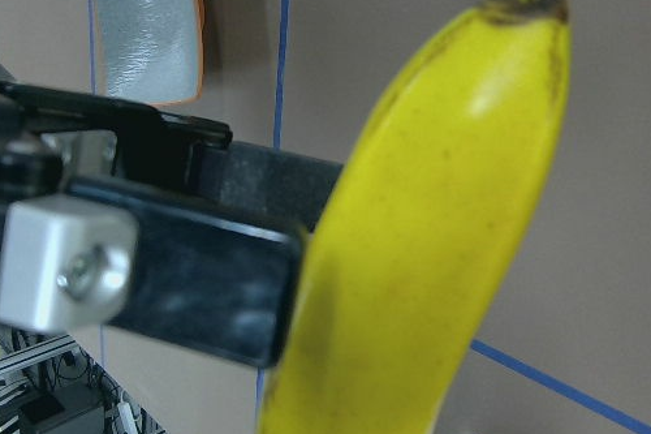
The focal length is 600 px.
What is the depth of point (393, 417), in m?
0.111
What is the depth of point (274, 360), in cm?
10.1
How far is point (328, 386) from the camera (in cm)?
11.1
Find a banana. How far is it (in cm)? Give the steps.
Pixel: (422, 227)
Edges: (327, 208), (501, 279)
Size in the image = sqrt((501 - 327)^2 + (279 - 208)^2) = 188 px
True size: about 3.3 cm
Depth = focal length * true size / size in the image = 600 * 3.3 / 188 = 10.5 cm
